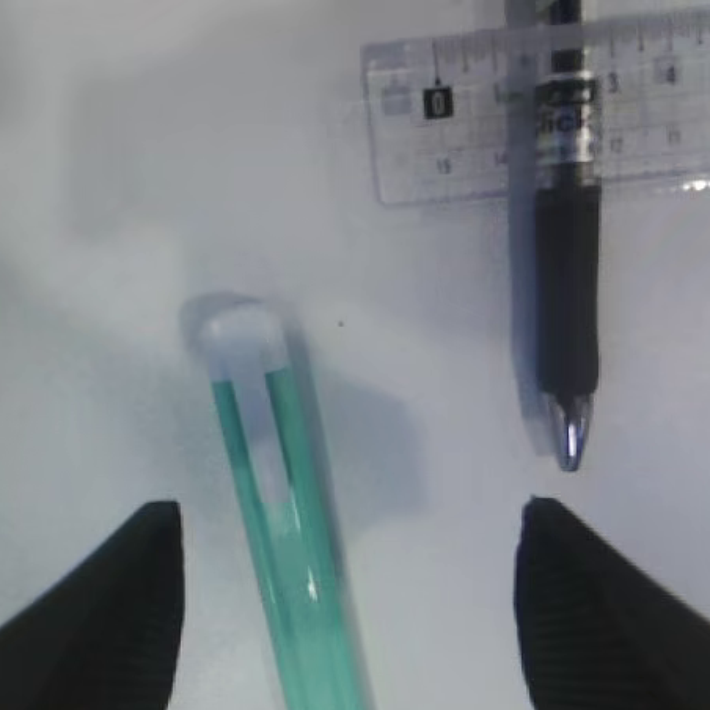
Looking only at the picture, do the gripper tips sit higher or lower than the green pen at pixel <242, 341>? lower
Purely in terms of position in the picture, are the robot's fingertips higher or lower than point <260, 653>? higher
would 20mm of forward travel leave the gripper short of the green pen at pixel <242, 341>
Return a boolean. true
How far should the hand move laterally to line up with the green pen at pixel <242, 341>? 2.0cm to the left
